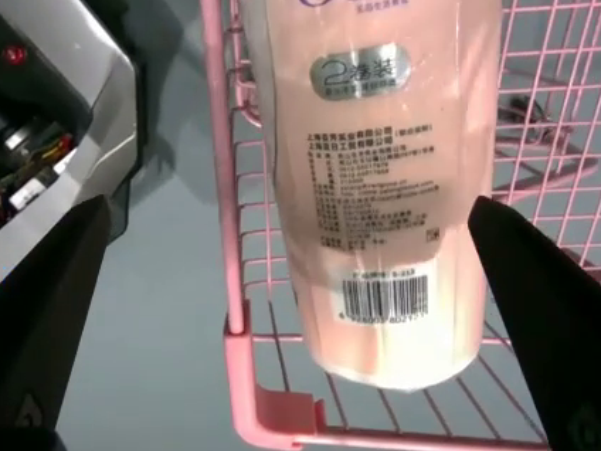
Operator: Check whether the distance from the camera to the surface at 27,26 is below 100 centimeters.
Robot: yes
Operator: From this vantage point, how far off is the surface at 158,299, in centimetres?
Robot: 97.1 centimeters
Operator: How far is the surface at 196,316 from where the picture was taken, in centimetres?
Robot: 99.8 centimeters
